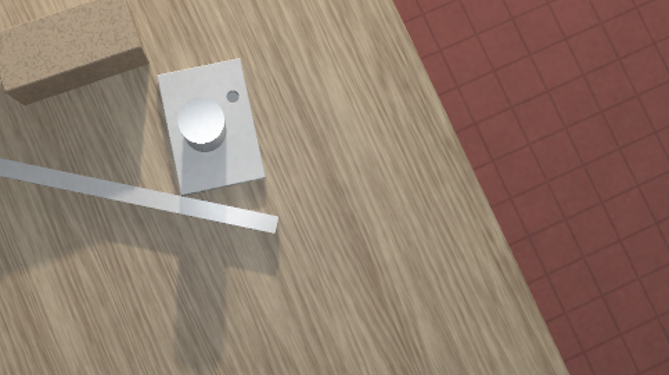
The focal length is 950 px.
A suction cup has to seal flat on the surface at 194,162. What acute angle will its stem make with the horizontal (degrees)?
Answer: 90 degrees
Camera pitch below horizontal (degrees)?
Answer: 84 degrees
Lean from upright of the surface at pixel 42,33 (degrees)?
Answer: 90 degrees
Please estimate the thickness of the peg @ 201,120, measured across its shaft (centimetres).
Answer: 3.0 cm
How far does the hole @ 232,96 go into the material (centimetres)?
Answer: 0.8 cm
